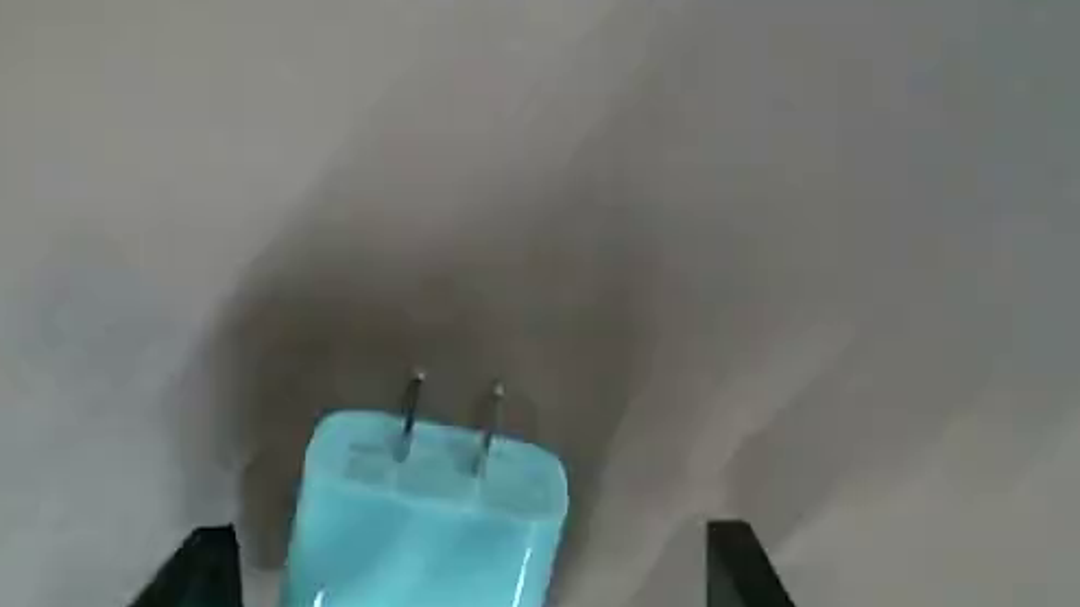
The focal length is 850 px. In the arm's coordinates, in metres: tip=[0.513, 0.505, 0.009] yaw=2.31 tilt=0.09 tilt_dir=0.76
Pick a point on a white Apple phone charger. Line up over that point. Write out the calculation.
White Apple phone charger: at (417, 573)
Going straight down, the gripper lands at: (480, 533)
Gap right in the image ≈ -0.008 m
Gap up in the image ≈ 0.010 m, after correcting for the viewing angle (in raw pixels, the point is below the landing spot)
Image right, in the arm's axes = (cos(yaw), sin(yaw)) = (cos(2.31), sin(2.31)) = (-0.674, 0.739)
Image up, in the arm's axes = (-sin(yaw), cos(yaw)) = (-0.739, -0.674)
Move = gap right × image right + gap up × image up = -0.008 × (-0.674, 0.739) + 0.010 × (-0.739, -0.674) = (-0.002, -0.013) m
Target = tip + move = (0.513, 0.505) + (-0.002, -0.013) = (0.511, 0.492) m
Distance to move = √((-0.002)² + (-0.013)²) = 0.013 m
Lined up already (within 0.02 m)? 0.013 < 0.02, so yes
